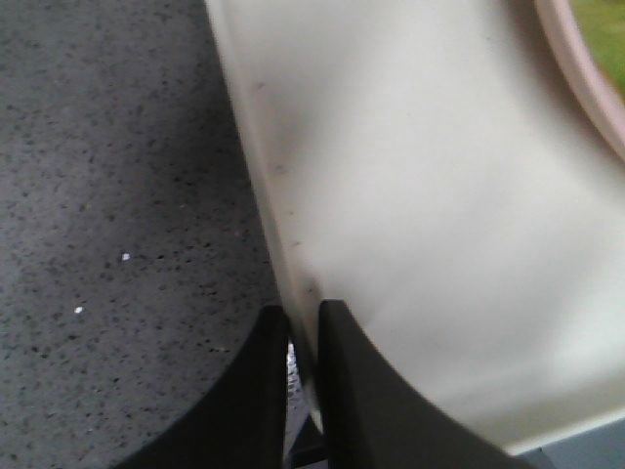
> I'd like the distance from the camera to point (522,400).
Roughly 5.4 inches.
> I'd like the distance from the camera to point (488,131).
Roughly 5.5 inches.
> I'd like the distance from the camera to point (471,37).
Roughly 5.6 inches.
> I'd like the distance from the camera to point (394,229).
Roughly 5.4 inches.
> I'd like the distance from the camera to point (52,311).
Roughly 7.7 inches.
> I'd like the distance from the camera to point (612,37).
Roughly 5.5 inches.
